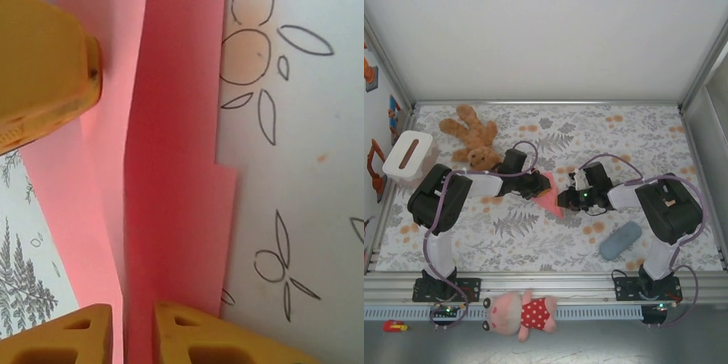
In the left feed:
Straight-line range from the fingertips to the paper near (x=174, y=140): 4.4 cm.
